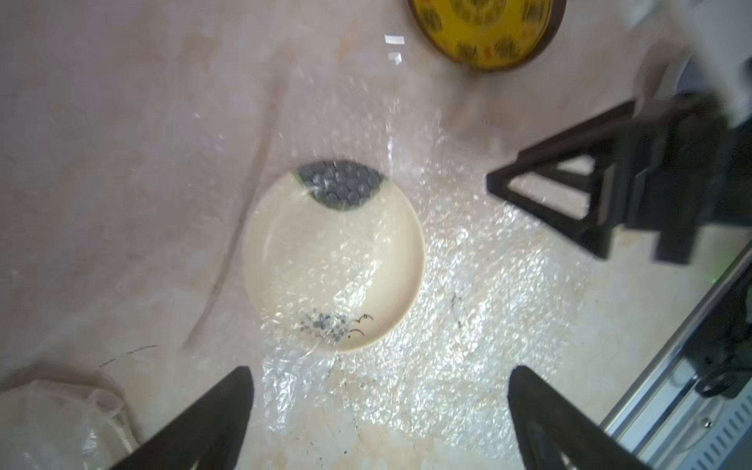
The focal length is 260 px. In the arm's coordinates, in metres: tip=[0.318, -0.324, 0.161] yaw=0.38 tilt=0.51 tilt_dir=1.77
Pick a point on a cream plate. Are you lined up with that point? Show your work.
Cream plate: pixel (334, 260)
Going straight down, the gripper lands at: (363, 297)
Error right in the image: about -0.026 m
Error up in the image: about 0.032 m
Image right, in the arm's axes = (cos(yaw), sin(yaw)) = (cos(0.38), sin(0.38)) = (0.929, 0.371)
Image up, in the arm's axes = (-sin(yaw), cos(yaw)) = (-0.371, 0.929)
Move = error right * image right + error up * image up = -0.026 * (0.929, 0.371) + 0.032 * (-0.371, 0.929) = (-0.036, 0.020) m
Goal = tip + move = (0.318, -0.324) + (-0.036, 0.020) = (0.282, -0.304) m
Distance to move = sqrt((-0.036)^2 + 0.020^2) = 0.041 m
Lined up (within 0.02 m)? 0.041 >= 0.02, so no
